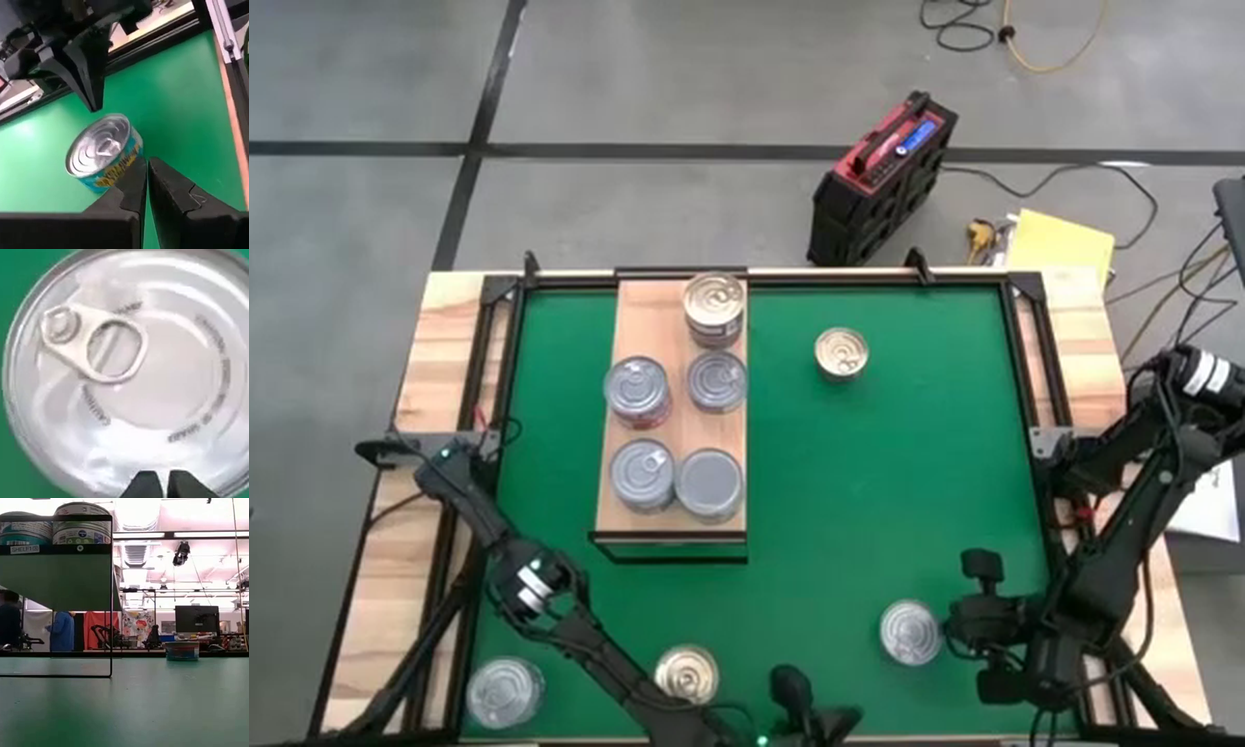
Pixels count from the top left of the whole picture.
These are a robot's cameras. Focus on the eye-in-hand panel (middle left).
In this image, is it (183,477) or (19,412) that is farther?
(19,412)

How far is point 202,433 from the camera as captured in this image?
0.14 meters

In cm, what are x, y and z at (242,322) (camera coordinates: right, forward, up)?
(3.6, 14.5, 1.5)

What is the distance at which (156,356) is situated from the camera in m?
0.14

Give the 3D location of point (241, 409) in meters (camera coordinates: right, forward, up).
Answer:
(0.034, 0.138, -0.011)

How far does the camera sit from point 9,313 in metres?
0.18

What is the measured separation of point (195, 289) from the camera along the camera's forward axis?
14.8cm

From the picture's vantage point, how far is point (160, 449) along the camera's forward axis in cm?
13.3

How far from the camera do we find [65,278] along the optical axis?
0.15m

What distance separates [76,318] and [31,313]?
14mm

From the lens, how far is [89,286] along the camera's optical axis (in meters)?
0.15

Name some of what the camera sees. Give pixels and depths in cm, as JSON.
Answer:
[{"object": "silver-lidded can", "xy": [153, 364], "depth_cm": 14.2}]

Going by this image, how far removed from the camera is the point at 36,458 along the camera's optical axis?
131 mm

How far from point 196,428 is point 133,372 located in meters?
0.03

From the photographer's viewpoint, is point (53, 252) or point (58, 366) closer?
point (58, 366)

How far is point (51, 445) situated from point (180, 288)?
63mm

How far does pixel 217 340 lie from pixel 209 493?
0.214 feet
